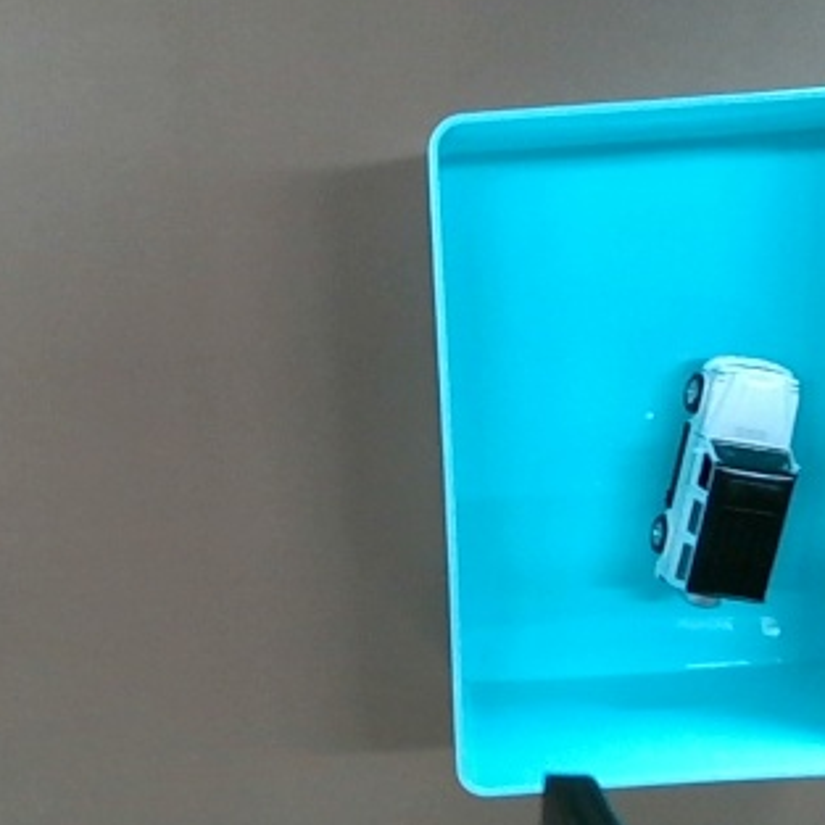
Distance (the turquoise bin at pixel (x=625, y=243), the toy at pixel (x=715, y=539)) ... 0.162 metres
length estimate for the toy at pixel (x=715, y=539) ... 0.130 metres
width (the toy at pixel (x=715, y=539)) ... 0.058 metres
